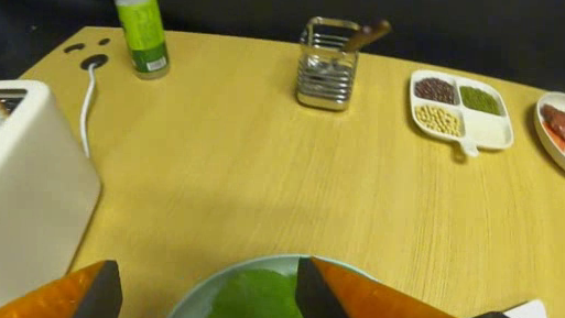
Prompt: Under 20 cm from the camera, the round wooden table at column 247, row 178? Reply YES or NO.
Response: NO

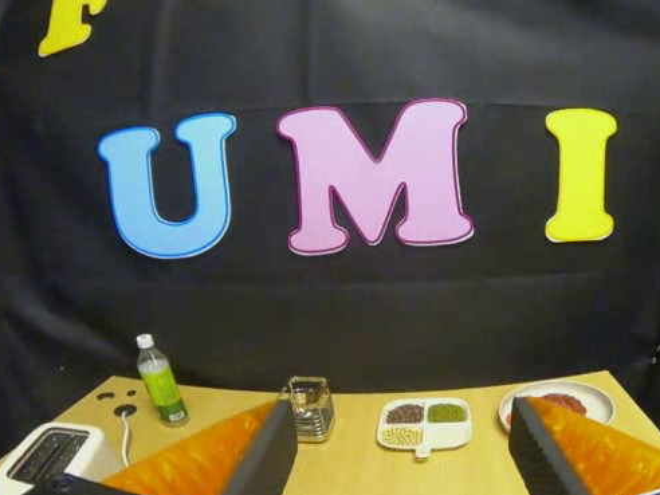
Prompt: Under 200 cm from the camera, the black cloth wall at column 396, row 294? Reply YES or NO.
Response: YES

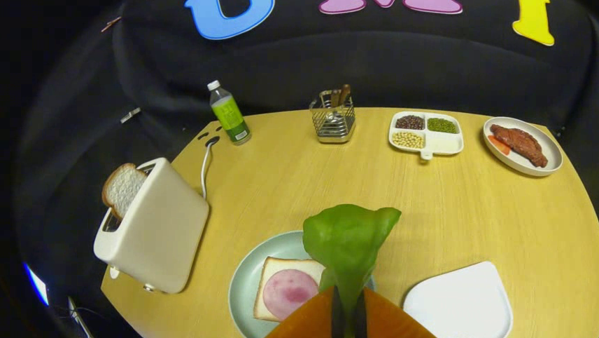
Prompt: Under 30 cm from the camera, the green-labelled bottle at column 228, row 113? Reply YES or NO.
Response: NO

